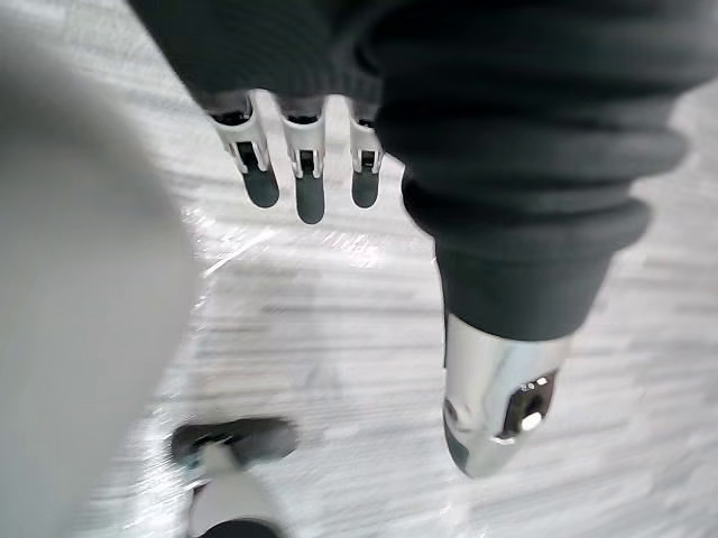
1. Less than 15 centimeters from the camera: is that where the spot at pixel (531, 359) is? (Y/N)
Y
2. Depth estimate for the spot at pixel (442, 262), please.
about 8.0 centimeters
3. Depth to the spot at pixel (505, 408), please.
about 9.0 centimeters
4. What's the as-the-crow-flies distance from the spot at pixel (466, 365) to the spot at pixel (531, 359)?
about 1.5 centimeters
